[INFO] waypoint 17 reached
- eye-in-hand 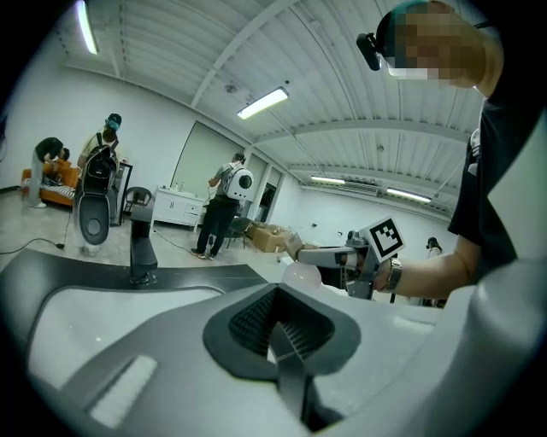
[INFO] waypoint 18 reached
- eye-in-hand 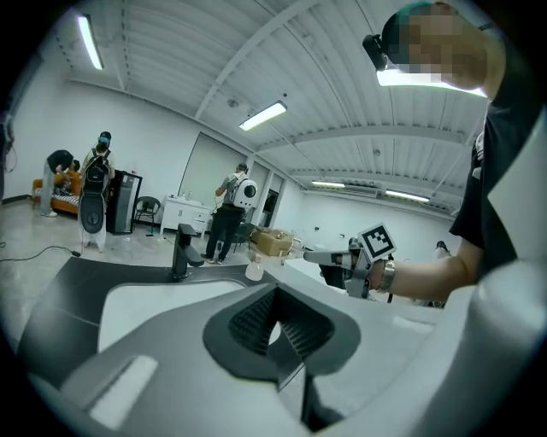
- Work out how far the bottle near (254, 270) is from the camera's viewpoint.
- roughly 0.51 metres
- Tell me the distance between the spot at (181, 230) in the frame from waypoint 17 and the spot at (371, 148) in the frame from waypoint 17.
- roughly 4.29 metres
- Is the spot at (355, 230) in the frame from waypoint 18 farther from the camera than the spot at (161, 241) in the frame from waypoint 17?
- yep
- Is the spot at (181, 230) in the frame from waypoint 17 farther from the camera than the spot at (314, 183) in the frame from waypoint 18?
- nope
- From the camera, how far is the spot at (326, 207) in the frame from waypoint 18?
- roughly 4.74 metres
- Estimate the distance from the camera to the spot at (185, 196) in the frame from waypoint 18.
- roughly 2.63 metres
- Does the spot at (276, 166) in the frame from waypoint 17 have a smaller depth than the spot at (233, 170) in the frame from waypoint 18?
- nope
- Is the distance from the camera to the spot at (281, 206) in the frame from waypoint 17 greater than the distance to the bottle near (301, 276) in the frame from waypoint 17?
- yep
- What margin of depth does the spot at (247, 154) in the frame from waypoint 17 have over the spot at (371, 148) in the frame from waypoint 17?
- roughly 1.45 metres
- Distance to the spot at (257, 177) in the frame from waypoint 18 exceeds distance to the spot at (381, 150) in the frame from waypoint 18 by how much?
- roughly 2.24 metres
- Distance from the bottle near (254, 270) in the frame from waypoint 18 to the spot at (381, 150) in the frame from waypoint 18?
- roughly 3.04 metres
